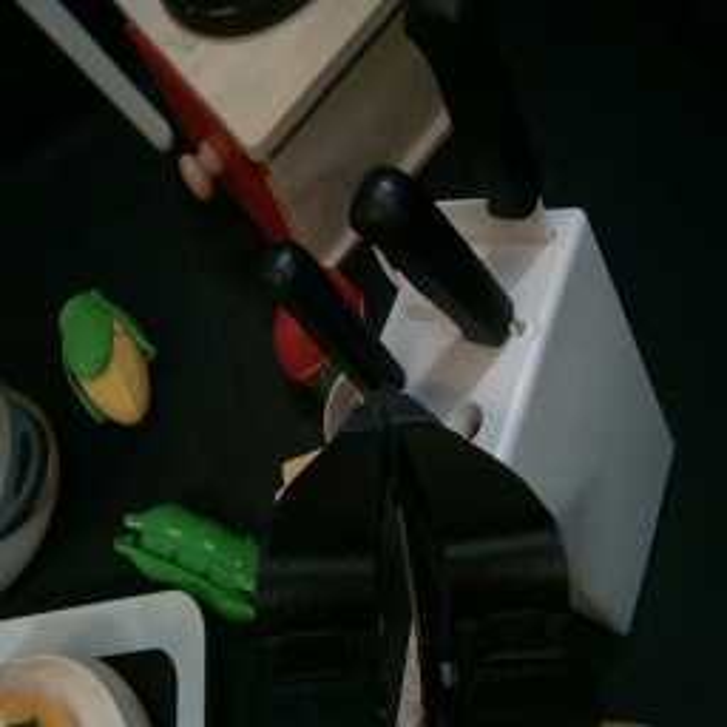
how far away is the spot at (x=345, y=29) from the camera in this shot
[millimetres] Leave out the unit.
219
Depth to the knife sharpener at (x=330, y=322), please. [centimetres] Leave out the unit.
14.0
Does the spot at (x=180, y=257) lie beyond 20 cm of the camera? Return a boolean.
true
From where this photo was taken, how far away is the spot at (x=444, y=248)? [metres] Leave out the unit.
0.124
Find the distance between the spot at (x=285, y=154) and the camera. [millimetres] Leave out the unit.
232
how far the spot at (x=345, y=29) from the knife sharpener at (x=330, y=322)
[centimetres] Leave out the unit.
14.0
